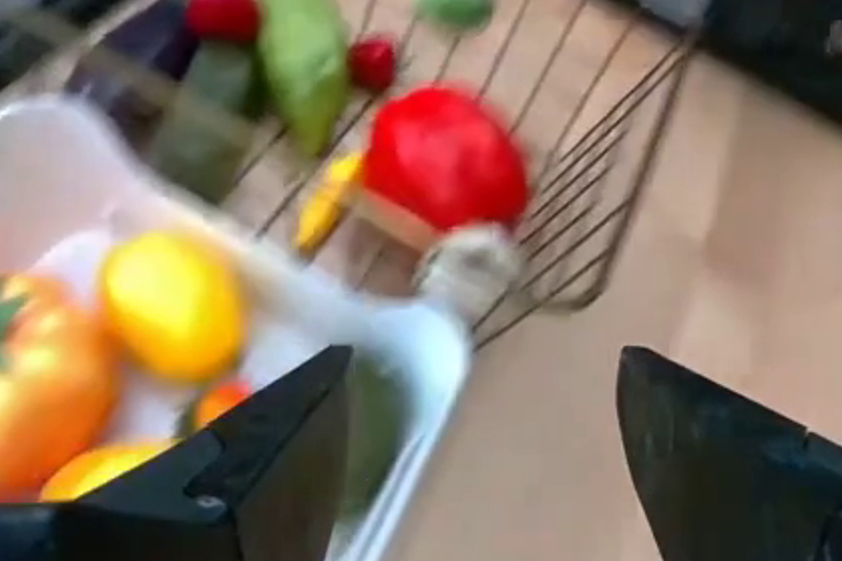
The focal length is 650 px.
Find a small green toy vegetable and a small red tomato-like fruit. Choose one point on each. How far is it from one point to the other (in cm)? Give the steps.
Small green toy vegetable: pixel (304, 31), depth ≈ 34.8 cm
Small red tomato-like fruit: pixel (220, 3), depth ≈ 33.3 cm
Difference in the image plane ≈ 4.2 cm
Depth difference = 34.8 - 33.3 = 1.5 cm
Total distance = √(difference in the image plane² + depth difference²) = √(4.2² + 1.5²) = 4.5 cm
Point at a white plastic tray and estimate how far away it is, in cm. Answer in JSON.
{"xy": [19, 200], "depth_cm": 25.8}
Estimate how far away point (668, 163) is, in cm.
44.1
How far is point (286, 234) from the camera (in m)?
0.338
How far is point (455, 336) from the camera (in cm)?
24.0
